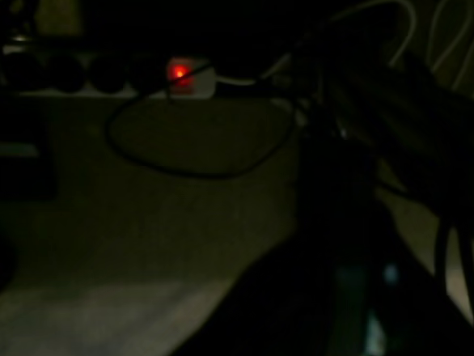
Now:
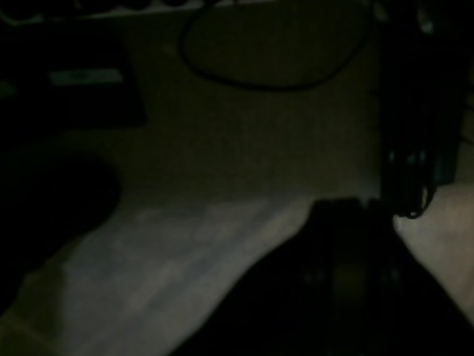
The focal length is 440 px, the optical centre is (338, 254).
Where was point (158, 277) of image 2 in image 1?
out of view
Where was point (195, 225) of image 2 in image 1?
[98, 306]
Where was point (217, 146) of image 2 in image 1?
[132, 226]
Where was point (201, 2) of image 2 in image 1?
[134, 93]
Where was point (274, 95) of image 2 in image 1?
[196, 181]
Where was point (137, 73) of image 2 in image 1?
[55, 150]
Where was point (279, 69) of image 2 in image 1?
[203, 158]
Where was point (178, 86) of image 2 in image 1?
[97, 166]
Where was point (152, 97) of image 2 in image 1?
[67, 174]
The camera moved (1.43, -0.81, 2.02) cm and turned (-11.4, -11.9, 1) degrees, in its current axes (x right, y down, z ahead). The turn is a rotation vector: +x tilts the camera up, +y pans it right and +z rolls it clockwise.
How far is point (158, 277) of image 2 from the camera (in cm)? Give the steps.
Same point in image 1: out of view, so can't triangulate
Depth by eye ≈ 87.1 cm
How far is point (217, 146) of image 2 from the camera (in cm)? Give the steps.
Same point in image 1: (132, 226)
Lens distortion: small
Without the rotation = (132, 226) rotated by (11.4, 11.9, -1) degrees = (229, 144)
Shift in x = 229 - 217 = 12 px
Pixels from centre = 229 - 338 = -109 px
Depth = (focal length × move right - pixels from centre × move ahead) / shift = (440 × 1.43 - (-109) × 2.02) / 12 = (629.2 - (-220.18)) / 12 = 849.38 / 12 = 70.8 cm
